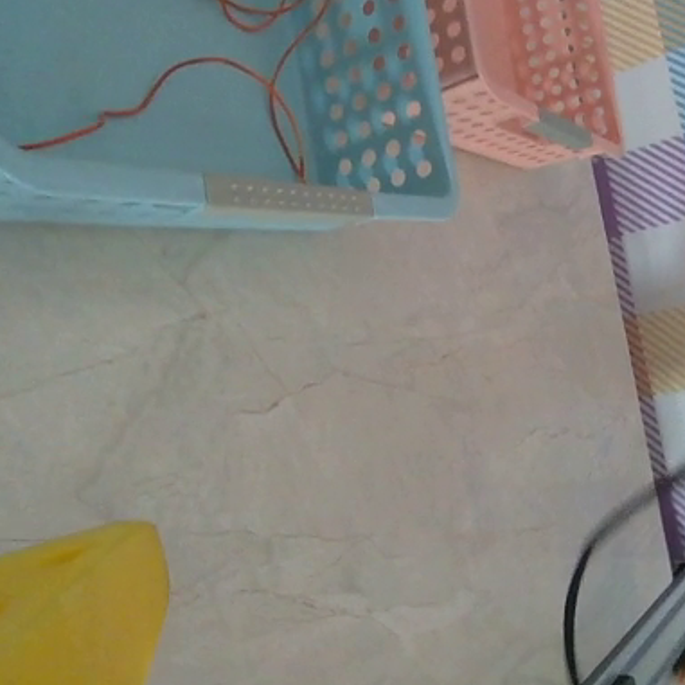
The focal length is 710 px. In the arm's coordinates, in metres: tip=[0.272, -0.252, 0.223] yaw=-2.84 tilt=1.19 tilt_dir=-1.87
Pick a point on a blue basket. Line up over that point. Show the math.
Blue basket: at (331, 189)
Going straight down, the gripper lands: left of the picture
Gap right in the picture: about 0.077 m
Gap up in the picture: about 0.135 m
Picture right, in the arm's axes = (cos(yaw), sin(yaw)) = (cos(-2.84), sin(-2.84)) = (-0.955, -0.297)
Picture up, in the arm's axes = (-sin(yaw), cos(yaw)) = (0.297, -0.955)
Move = gap right * picture right + gap up * picture up = 0.077 * (-0.955, -0.297) + 0.135 * (0.297, -0.955) = (-0.033, -0.152) m
Target = tip + move = (0.272, -0.252) + (-0.033, -0.152) = (0.239, -0.404) m
Length of the move = sqrt((-0.033)^2 + (-0.152)^2) = 0.156 m
Already lined up (within 0.02 m)? 0.156 >= 0.02, so no
